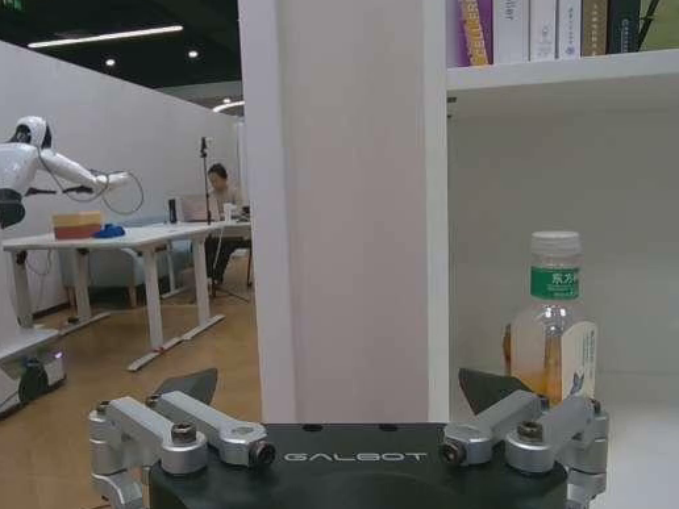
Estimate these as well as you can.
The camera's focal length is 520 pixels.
**Which lies at a shorter distance from the camera: pixel <604, 218> or pixel <240, 282>?**
Pixel <604, 218>

**is pixel <24, 153> nearer to camera compared to pixel <288, 126>
(Y/N)**
N

**hey which is further back, pixel <70, 105> or pixel <336, 224>**
Pixel <70, 105>

